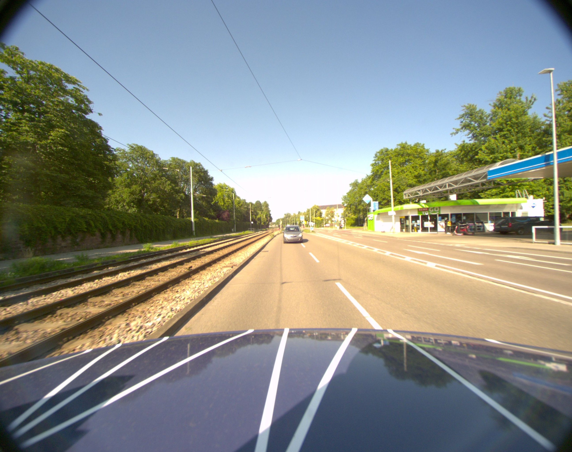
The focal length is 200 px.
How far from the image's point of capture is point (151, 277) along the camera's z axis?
7.12 meters

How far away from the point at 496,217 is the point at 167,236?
36.8 meters

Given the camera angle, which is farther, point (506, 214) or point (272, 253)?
point (506, 214)

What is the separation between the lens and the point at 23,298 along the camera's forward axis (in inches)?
216

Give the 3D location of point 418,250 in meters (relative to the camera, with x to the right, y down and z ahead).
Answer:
(7.67, 1.30, 11.75)

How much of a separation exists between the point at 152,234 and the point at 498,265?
2569 centimetres

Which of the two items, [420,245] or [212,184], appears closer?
[420,245]

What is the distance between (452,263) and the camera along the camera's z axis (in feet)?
25.9

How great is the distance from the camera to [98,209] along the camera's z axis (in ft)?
60.5

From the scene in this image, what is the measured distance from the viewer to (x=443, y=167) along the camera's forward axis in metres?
46.5

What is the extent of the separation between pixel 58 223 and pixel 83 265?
6.09 m

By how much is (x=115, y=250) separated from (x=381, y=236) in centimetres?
2678

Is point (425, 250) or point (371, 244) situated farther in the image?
point (371, 244)

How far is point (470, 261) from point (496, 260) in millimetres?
1243

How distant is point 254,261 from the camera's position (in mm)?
9670

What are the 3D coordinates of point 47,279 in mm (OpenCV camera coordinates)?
(-8600, 1837, 7206)

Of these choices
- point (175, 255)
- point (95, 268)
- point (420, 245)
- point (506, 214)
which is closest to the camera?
point (95, 268)

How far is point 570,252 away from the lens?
31.6 ft

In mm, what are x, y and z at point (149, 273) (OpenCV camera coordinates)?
(-5573, 1806, 8107)

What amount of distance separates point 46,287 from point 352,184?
82.6 meters

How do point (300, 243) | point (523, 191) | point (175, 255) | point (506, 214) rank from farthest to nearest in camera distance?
1. point (523, 191)
2. point (506, 214)
3. point (300, 243)
4. point (175, 255)

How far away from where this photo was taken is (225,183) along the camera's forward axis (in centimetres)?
6174

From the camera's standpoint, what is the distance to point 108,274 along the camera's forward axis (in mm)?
8272
